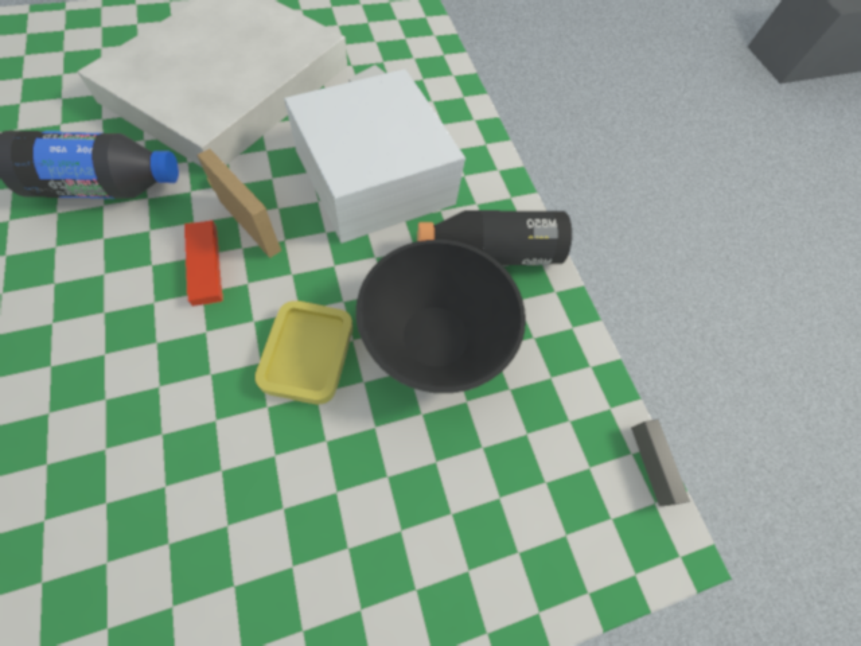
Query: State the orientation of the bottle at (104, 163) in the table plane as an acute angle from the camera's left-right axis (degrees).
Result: around 3 deg
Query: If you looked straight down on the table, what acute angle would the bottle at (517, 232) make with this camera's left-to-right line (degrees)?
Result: around 4 deg
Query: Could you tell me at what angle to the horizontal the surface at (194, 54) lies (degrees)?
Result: around 0 deg
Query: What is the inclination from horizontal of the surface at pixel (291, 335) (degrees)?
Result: around 1 deg
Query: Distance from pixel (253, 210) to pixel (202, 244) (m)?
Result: around 0.082m
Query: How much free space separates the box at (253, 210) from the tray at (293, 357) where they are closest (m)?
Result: around 0.063m
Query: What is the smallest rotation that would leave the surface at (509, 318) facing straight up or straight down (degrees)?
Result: around 65 deg
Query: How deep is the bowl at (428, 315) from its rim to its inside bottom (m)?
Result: around 0.055m
